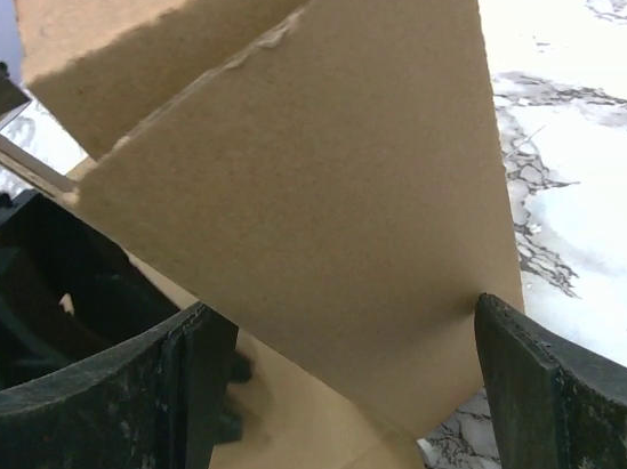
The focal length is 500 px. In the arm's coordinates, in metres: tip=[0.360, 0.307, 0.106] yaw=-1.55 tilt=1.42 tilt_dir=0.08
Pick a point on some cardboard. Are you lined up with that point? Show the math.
Cardboard: pixel (298, 187)
Where the gripper would land if lowered straight down: (353, 305)
Error right in the picture ~ 0.015 m (as if seen from straight overhead; perspective puts the point's pixel left of the landing spot)
Error up in the picture ~ -0.007 m (as if seen from straight overhead; perspective puts the point's pixel above the landing spot)
Picture right, in the arm's axes = (cos(yaw), sin(yaw)) = (cos(-1.55), sin(-1.55)) = (0.021, -1.000)
Picture up, in the arm's axes = (-sin(yaw), cos(yaw)) = (1.000, 0.021)
Move = error right * picture right + error up * picture up = 0.015 * (0.021, -1.000) + (-0.007) * (1.000, 0.021) = (-0.007, -0.015) m
New position = tip + move = (0.360, 0.307) + (-0.007, -0.015) = (0.353, 0.292) m
Distance to move = sqrt((-0.007)**2 + (-0.015)**2) = 0.017 m
Lined up (within 0.02 m)? 0.017 < 0.02, so yes
